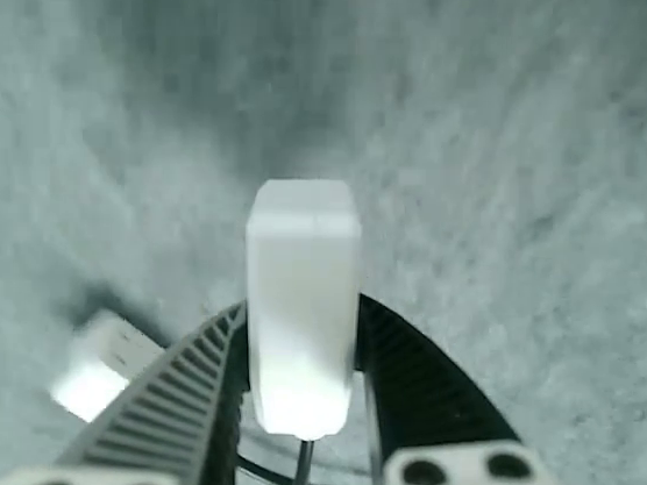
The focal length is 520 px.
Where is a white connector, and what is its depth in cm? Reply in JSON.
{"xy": [304, 251], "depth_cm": 10.0}
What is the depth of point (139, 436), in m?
0.08
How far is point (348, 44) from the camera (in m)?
0.16
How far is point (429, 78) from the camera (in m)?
0.17
